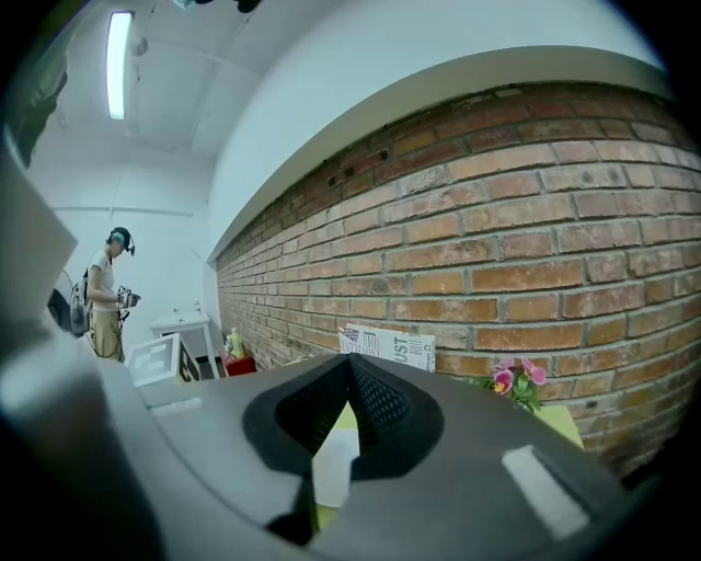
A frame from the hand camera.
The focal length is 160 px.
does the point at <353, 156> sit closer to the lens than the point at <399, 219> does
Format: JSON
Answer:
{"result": false}
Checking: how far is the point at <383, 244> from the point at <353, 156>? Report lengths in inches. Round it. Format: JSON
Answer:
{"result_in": 12}
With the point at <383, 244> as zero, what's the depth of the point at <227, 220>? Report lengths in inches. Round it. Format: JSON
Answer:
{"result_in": 20}
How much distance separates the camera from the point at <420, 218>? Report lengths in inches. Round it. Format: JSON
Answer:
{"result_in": 13}
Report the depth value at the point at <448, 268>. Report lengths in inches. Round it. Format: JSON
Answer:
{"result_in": 12}
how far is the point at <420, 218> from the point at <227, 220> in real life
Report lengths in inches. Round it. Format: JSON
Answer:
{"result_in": 44}
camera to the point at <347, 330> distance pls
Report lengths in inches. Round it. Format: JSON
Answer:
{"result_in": 17}
